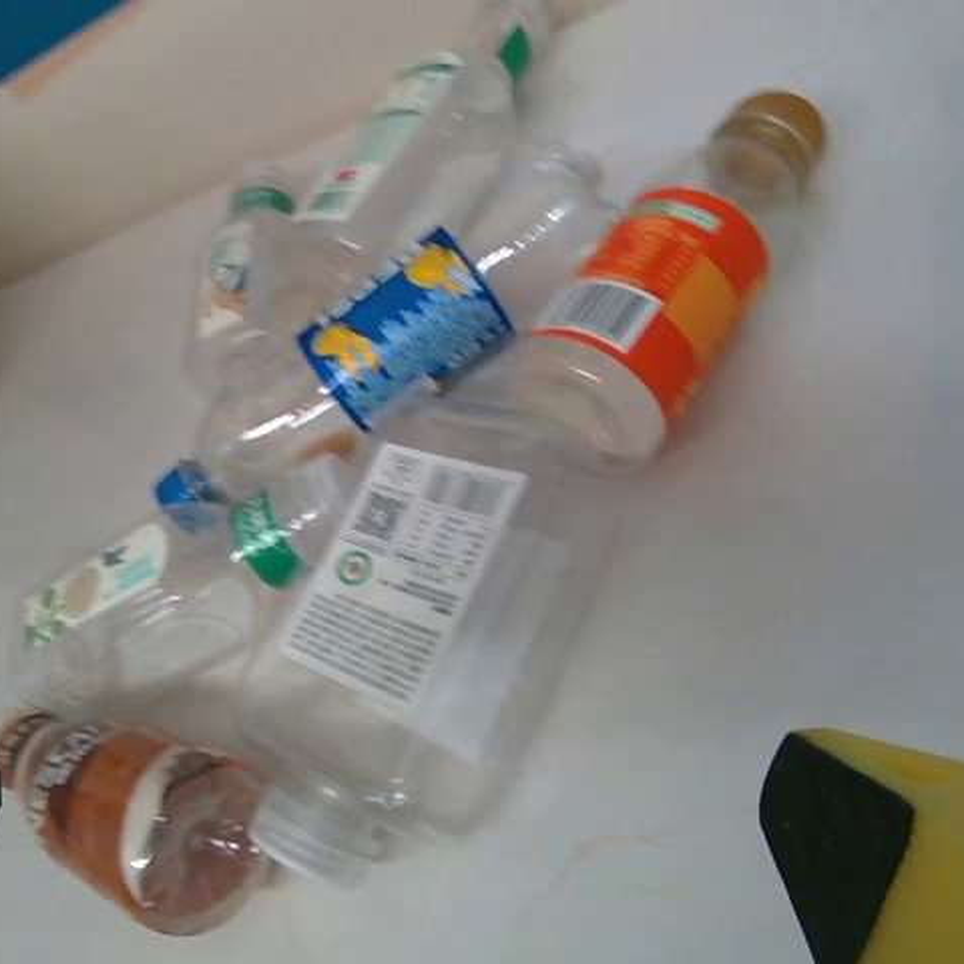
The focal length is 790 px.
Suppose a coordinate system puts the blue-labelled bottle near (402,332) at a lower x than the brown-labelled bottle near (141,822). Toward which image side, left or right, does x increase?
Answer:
left
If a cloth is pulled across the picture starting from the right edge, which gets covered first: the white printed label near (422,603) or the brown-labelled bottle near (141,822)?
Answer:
the white printed label
